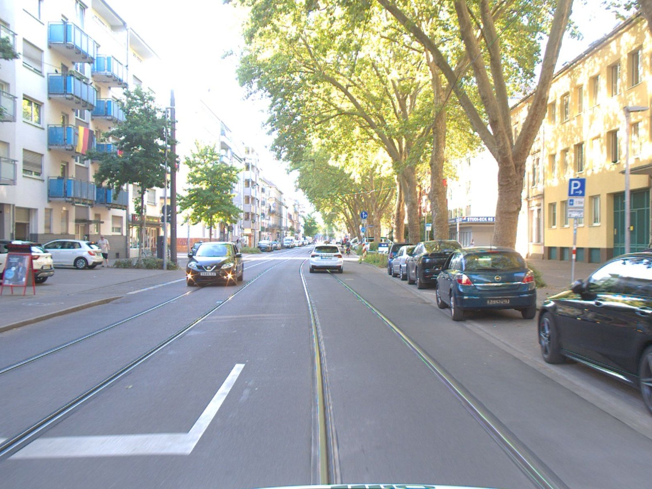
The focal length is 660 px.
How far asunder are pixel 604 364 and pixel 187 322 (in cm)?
827

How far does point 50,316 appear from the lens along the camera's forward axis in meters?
13.8

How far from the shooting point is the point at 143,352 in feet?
31.2

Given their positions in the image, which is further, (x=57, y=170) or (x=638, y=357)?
(x=57, y=170)

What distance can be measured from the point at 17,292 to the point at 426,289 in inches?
510

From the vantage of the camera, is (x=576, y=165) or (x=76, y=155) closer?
(x=76, y=155)

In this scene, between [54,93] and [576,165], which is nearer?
[54,93]

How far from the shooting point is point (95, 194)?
1616 inches

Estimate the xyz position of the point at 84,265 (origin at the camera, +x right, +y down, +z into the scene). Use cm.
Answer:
(-1236, 102, 3415)

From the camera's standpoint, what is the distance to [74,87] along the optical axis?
37.6 m

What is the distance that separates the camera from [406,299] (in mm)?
18311

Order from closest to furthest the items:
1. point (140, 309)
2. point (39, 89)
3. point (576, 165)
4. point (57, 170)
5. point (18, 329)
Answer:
point (18, 329) < point (140, 309) < point (39, 89) < point (57, 170) < point (576, 165)

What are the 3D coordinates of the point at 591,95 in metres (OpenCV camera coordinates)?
(16.54, -8.83, 40.46)

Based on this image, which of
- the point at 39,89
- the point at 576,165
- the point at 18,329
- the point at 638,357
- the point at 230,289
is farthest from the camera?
the point at 576,165

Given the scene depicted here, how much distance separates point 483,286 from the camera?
42.4 ft

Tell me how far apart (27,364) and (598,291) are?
713cm

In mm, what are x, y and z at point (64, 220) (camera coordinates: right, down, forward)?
(-15622, -1355, 39855)

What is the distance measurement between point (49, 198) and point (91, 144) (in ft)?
12.1

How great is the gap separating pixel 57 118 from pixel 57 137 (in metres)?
1.81

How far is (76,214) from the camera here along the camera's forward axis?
4164 centimetres

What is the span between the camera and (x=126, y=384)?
737 cm

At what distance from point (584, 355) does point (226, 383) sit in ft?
13.8

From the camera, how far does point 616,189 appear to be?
120ft
